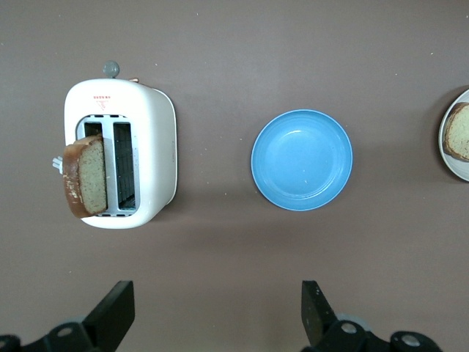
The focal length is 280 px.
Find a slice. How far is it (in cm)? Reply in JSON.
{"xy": [83, 157], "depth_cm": 36.1}
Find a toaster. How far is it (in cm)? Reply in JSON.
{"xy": [133, 114], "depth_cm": 40.0}
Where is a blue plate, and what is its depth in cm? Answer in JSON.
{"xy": [302, 157], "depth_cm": 56.7}
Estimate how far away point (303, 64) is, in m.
0.543
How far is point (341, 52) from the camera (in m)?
0.539
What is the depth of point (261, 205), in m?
0.591
